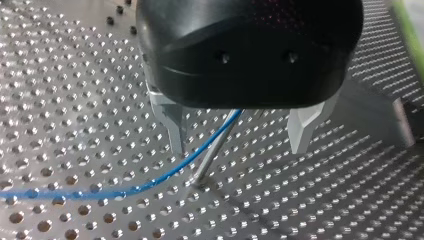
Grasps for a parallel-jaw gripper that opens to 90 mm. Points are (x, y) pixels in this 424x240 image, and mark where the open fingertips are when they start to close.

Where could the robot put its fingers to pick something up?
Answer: [[218, 111], [225, 158]]

